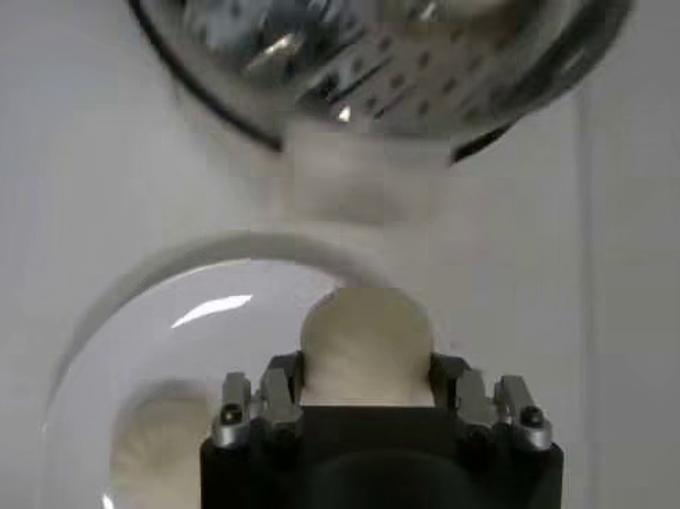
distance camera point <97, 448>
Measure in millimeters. 381 mm
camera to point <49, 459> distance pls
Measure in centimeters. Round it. 37 cm
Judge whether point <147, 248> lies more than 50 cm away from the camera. no
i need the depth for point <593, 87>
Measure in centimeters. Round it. 54 cm
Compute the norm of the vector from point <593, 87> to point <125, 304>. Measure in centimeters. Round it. 57 cm
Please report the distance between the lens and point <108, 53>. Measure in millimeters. 421 mm
